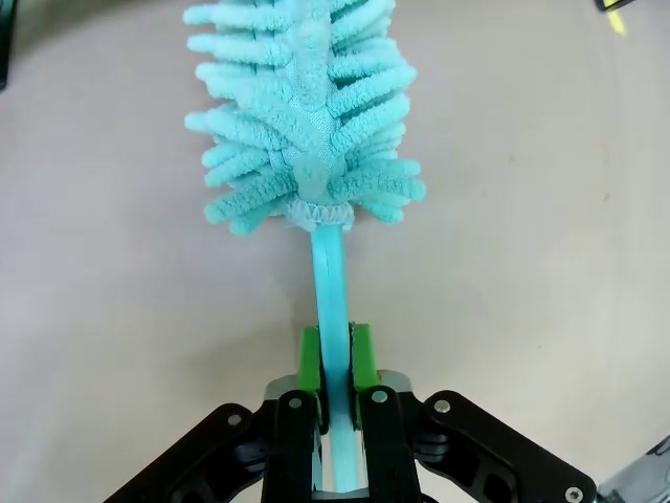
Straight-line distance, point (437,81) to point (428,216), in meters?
0.069 m.
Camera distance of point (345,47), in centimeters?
10.3 cm.
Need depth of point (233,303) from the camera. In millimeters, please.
176 mm.
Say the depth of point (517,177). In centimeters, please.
18.6 cm.
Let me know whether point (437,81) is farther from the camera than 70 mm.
Yep.
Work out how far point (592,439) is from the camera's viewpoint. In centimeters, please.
22.8 cm.
